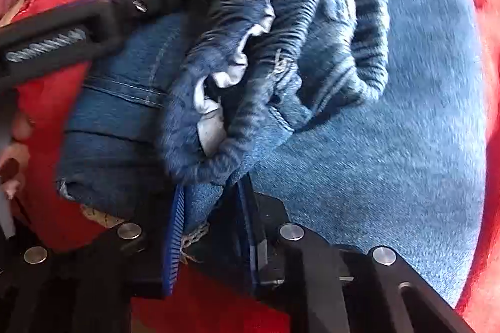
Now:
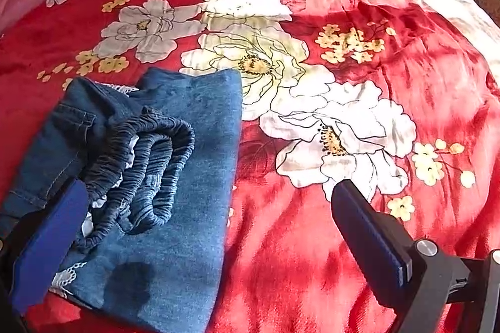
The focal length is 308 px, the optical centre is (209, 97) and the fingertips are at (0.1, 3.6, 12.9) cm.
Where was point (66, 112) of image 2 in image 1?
out of view
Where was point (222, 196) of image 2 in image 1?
[471, 32]
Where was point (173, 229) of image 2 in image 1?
[394, 109]
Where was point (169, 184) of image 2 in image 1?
[374, 10]
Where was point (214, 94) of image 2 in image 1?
out of view
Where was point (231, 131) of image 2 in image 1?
out of view
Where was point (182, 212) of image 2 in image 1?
[404, 71]
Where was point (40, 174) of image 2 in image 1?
[132, 49]
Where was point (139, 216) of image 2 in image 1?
[328, 87]
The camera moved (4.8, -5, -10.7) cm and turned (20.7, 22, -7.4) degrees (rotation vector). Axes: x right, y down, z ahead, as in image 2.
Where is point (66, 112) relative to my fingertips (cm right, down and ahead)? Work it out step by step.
Same point in image 1: out of view, so can't triangulate
Depth by eye: about 26.0 cm
Right of the camera: about -13.1 cm
Down from the camera: about 1.4 cm
Offset = (right, down, depth) - fingertips = (-13.1, 1.4, 26.0) - (0.1, 3.6, 12.9) = (-13.2, -2.2, 13.1) cm
Between the fingers? no
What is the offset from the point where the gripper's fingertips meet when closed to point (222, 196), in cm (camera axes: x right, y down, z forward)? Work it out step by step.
Same point in image 1: (471, 32)
Lens distortion: too large to triangulate
Depth by eye: about 21.8 cm
Right of the camera: about 1.0 cm
Down from the camera: about 7.3 cm
Offset = (right, down, depth) - fingertips = (1.0, 7.3, 21.8) - (0.1, 3.6, 12.9) = (0.9, 3.7, 8.9) cm
Between the fingers? no
